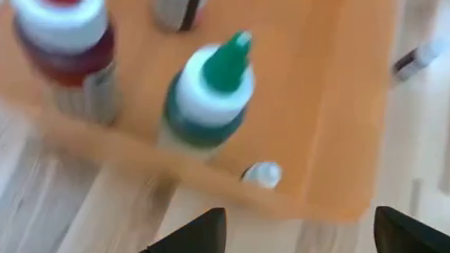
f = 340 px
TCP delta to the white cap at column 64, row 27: 7.9 cm to the left, 6.0 cm up and 2.4 cm forward
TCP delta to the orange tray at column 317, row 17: 2.8 cm to the right, 7.6 cm up and 22.3 cm forward
